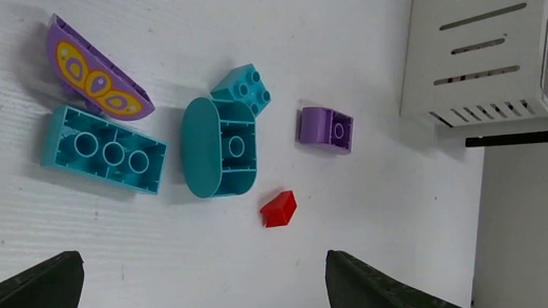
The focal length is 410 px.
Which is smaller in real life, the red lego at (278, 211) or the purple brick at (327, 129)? red lego
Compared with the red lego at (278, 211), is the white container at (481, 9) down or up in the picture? up
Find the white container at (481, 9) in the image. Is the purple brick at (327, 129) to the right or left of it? left
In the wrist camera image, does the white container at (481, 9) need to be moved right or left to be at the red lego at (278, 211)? left
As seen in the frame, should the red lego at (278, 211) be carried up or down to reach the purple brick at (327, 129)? up
